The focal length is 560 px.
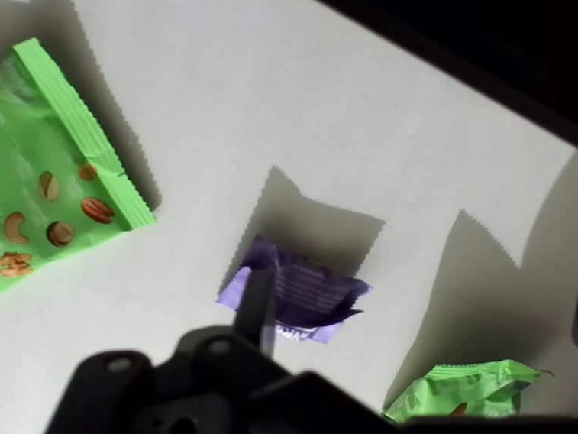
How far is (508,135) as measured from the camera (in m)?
0.279

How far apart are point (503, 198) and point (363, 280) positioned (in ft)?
0.281

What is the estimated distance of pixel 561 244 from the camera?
0.999 feet

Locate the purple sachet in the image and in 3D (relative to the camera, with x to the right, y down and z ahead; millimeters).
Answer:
(311, 293), at (11, 38, 275)

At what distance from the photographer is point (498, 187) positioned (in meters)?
0.288

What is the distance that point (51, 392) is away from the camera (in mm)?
292

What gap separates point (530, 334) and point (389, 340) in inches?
3.44

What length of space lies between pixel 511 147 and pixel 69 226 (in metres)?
0.213

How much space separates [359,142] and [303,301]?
0.082 m

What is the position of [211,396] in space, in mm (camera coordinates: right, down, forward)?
(-15, 35, 109)

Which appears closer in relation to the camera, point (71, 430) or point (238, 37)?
point (71, 430)

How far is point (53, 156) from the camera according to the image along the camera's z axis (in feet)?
0.786

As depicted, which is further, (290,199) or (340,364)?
(340,364)

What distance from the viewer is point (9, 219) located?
235 millimetres

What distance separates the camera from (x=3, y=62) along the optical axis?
23.4 cm

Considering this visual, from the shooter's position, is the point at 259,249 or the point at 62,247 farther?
the point at 259,249

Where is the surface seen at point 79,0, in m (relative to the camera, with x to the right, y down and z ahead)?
(-0.084, -0.087, 0.234)

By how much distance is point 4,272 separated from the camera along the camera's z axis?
0.239m
